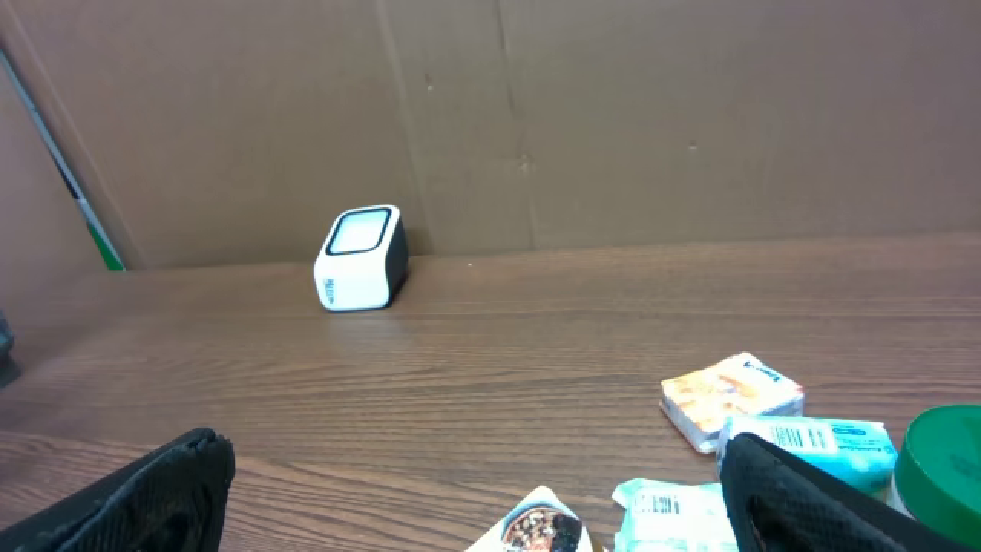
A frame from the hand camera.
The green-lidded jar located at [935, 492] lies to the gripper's right.
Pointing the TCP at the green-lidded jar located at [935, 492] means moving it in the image down.
